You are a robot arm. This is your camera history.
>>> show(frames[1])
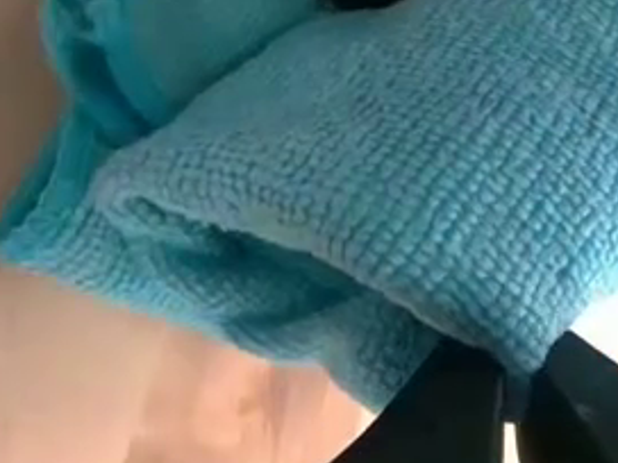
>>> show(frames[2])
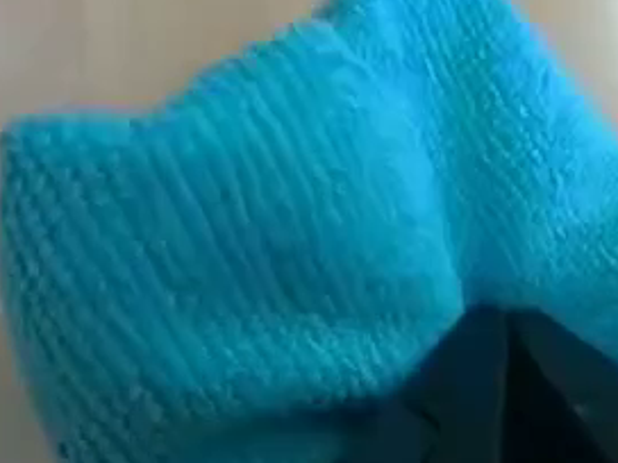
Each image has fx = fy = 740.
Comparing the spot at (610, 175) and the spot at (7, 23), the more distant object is the spot at (7, 23).
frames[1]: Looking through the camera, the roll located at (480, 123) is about 4 inches away.
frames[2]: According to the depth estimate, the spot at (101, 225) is 4 inches from the camera.
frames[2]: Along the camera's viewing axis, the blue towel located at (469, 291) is 4 inches out.
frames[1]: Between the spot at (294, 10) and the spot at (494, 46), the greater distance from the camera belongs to the spot at (294, 10).
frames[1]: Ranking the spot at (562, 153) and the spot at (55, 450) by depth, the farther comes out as the spot at (55, 450).
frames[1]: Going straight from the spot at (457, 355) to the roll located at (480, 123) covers 1 inch.
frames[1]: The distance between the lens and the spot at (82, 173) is 4 inches.
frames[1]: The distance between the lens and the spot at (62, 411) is 5 inches.
